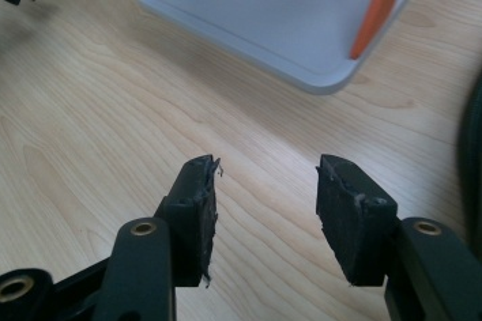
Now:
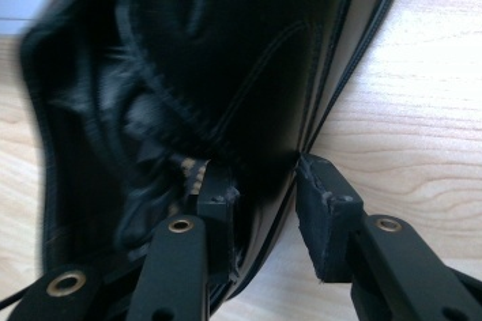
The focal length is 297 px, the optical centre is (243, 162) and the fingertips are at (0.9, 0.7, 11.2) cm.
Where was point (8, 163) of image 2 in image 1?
[159, 145]
